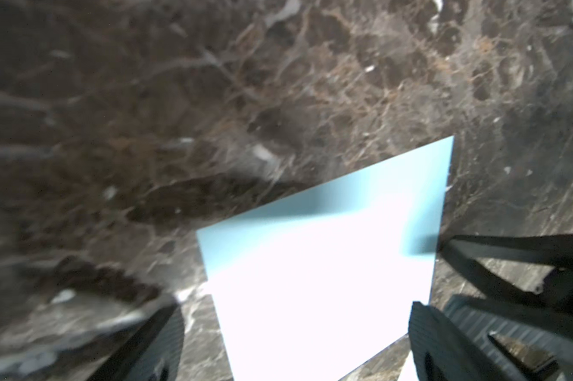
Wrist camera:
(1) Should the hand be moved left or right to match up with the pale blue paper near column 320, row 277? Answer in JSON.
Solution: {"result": "right"}
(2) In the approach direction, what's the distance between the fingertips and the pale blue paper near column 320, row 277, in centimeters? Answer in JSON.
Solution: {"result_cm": 2.6}
